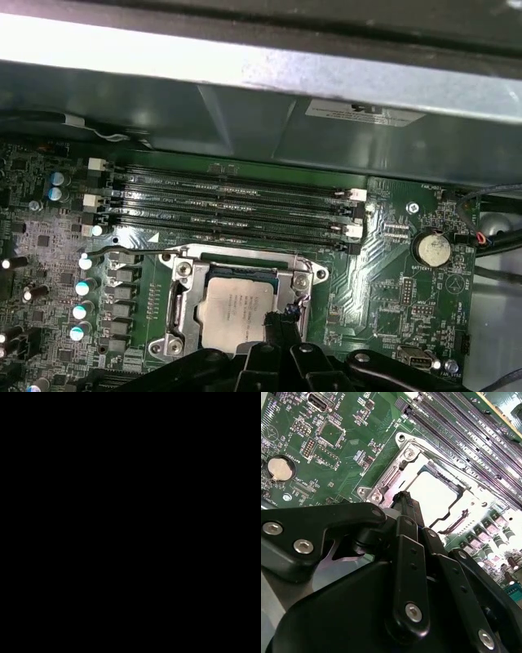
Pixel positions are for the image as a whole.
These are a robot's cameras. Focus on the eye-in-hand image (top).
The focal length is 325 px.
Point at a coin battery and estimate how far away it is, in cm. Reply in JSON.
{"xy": [430, 248], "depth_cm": 19.5}
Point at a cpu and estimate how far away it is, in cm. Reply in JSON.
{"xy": [236, 314], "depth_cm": 18.9}
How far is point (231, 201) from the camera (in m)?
0.197
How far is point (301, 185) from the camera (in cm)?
19.7
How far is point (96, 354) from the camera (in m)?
0.195
